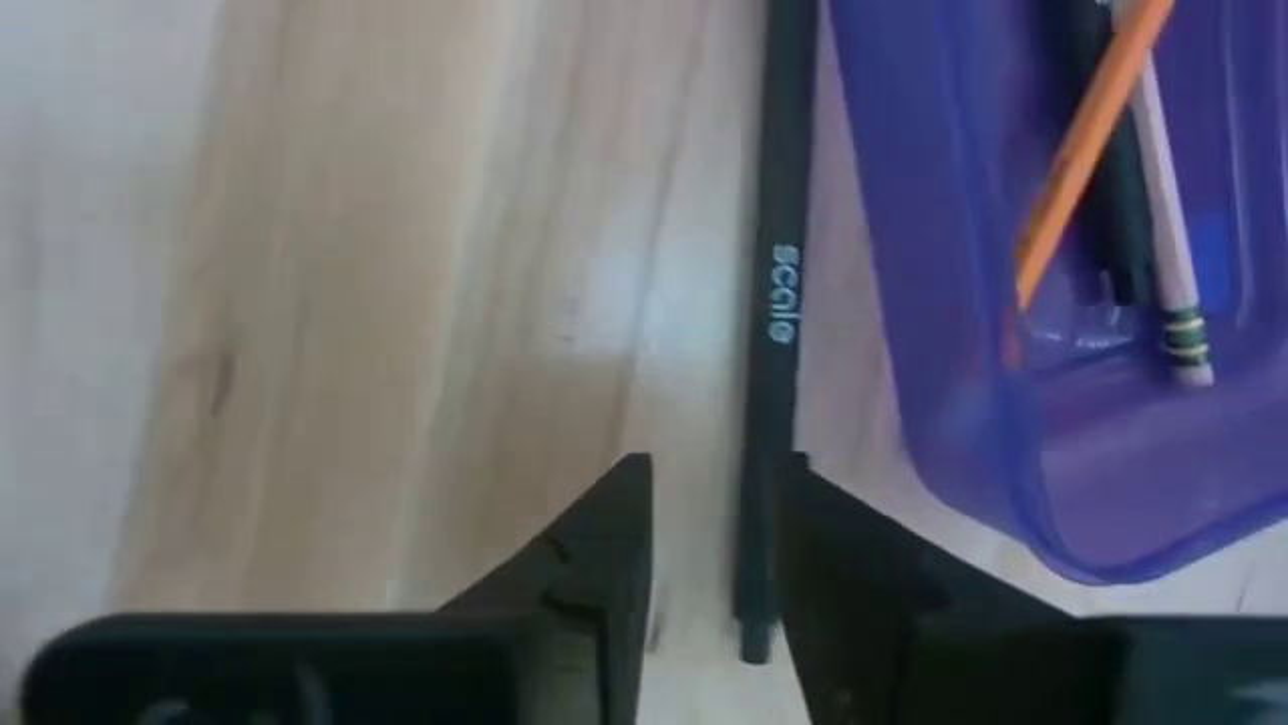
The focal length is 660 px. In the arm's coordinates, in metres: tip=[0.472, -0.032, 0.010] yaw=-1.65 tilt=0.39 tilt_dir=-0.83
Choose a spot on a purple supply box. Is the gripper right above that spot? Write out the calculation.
Purple supply box: at (1123, 470)
Spot straight below the gripper: (674, 452)
Gap right in the image ≈ 0.091 m
Gap up in the image ≈ -0.005 m
Image right, in the arm's axes = (cos(yaw), sin(yaw)) = (cos(-1.65), sin(-1.65)) = (-0.079, -0.997)
Image up, in the arm's axes = (-sin(yaw), cos(yaw)) = (0.997, -0.079)
Move = gap right × image right + gap up × image up = 0.091 × (-0.079, -0.997) + (-0.005) × (0.997, -0.079) = (-0.012, -0.090) m
Goal = tip + move = (0.472, -0.032) + (-0.012, -0.090) = (0.460, -0.122) m
Length of the move = √((-0.012)² + (-0.090)²) = 0.091 m
Lined up (within 0.02 m)? 0.091 ≥ 0.02, so no
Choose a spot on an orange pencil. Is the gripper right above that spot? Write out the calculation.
Orange pencil: at (1115, 77)
Spot straight below the gripper: (674, 452)
Gap right in the image ≈ 0.089 m
Gap up in the image ≈ 0.075 m
Image right, in the arm's axes = (cos(yaw), sin(yaw)) = (cos(-1.65), sin(-1.65)) = (-0.079, -0.997)
Image up, in the arm's axes = (-sin(yaw), cos(yaw)) = (0.997, -0.079)
Move = gap right × image right + gap up × image up = 0.089 × (-0.079, -0.997) + 0.075 × (0.997, -0.079) = (0.068, -0.095) m
Goal = tip + move = (0.472, -0.032) + (0.068, -0.095) = (0.540, -0.127) m
Length of the move = √(0.068² + (-0.095)²) = 0.117 m
Lined up (within 0.02 m)? 0.117 ≥ 0.02, so no
